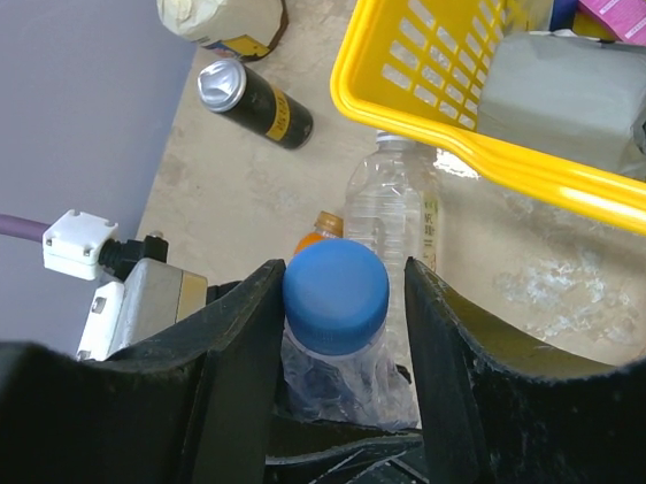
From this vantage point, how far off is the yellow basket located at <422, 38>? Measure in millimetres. around 314 mm
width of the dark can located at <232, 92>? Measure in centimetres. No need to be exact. around 5 cm
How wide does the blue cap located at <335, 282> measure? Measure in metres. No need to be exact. around 0.03 m
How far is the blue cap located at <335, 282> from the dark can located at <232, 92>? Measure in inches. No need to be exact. around 13 in
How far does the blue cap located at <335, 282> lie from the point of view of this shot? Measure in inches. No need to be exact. around 5 in
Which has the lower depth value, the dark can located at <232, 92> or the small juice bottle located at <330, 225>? the dark can
